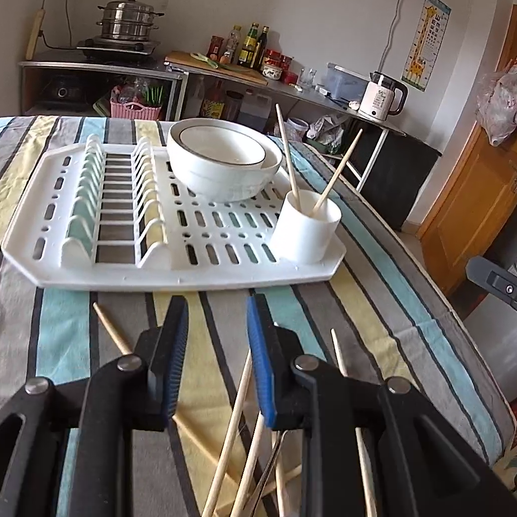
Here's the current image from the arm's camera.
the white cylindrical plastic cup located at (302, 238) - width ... 6 cm
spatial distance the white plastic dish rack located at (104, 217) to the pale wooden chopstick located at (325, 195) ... 26 cm
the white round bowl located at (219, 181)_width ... 14 cm
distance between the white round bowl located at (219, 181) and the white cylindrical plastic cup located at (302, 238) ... 12 cm
